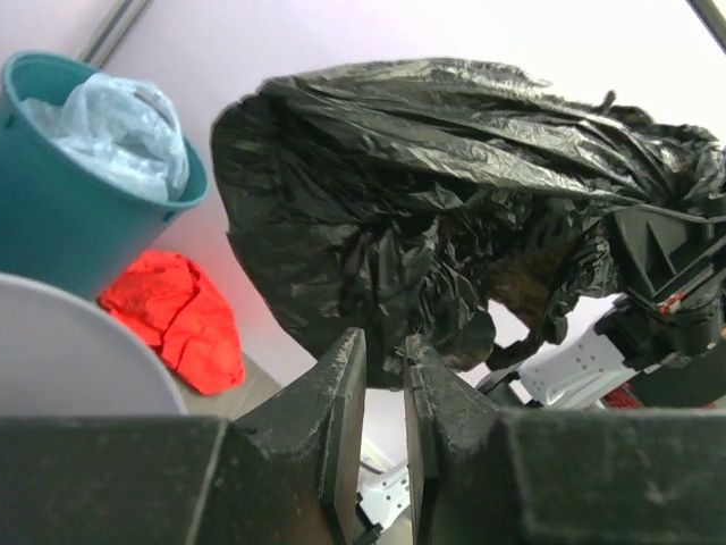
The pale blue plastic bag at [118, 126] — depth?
About 61.9 centimetres.
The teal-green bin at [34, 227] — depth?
About 55.3 centimetres.
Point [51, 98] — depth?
About 62.8 centimetres.
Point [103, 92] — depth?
About 60.2 centimetres.
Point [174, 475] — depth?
About 3.2 centimetres.
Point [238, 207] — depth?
About 22.3 centimetres.
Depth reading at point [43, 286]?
About 38.5 centimetres.
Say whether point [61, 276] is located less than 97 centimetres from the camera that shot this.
Yes.
